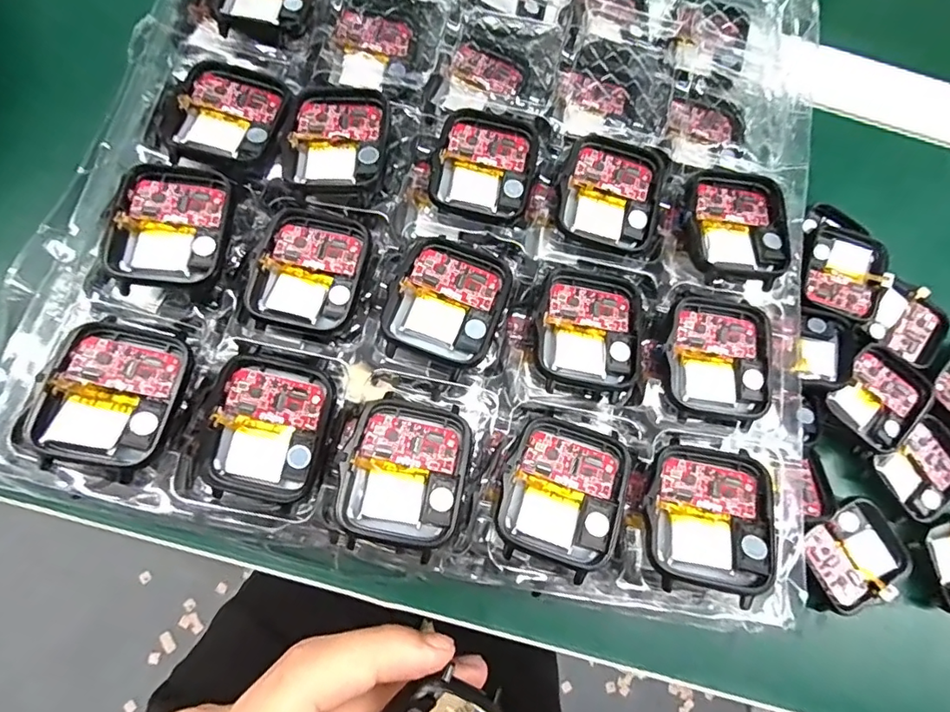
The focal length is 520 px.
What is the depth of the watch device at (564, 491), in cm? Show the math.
Edges: (550, 418), (506, 557)
Real size ~ 4.7 cm
Size in pixels = sqrt((550 - 506)**2 + (557 - 418)**2) = 146 px
Distance = focal length * real size / size in pixels = 520 * 4.7 / 146 = 16.7 cm
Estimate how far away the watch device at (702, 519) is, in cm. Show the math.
Edges: (740, 456), (740, 608)
Real size ~ 4.8 cm
Size in pixels = 608 - 456 = 152 px
Distance = focal length * real size / size in pixels = 520 * 4.8 / 152 = 16.4 cm
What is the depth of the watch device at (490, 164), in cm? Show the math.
Edges: (496, 115), (469, 215)
Real size ~ 4.0 cm
Size in pixels = sqrt((496 - 469)**2 + (215 - 115)**2) = 104 px
Distance = focal length * real size / size in pixels = 520 * 4.0 / 104 = 20.0 cm
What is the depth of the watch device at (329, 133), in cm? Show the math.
Edges: (282, 146), (386, 145)
Real size ~ 3.8 cm
Size in pixels = sqrt((386 - 282)**2 + (146 - 145)**2) = 104 px
Distance = focal length * real size / size in pixels = 520 * 3.8 / 104 = 19.0 cm
